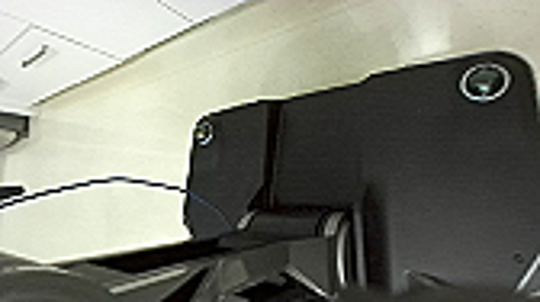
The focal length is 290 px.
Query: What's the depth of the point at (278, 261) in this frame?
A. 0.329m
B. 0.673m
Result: A
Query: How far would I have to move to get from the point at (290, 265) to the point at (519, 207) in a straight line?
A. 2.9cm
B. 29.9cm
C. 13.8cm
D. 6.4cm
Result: B
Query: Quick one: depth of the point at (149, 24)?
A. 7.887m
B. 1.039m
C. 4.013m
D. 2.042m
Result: B
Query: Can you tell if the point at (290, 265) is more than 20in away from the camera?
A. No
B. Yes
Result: A
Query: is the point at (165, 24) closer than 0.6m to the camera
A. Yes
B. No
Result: B
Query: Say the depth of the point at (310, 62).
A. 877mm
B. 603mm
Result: A
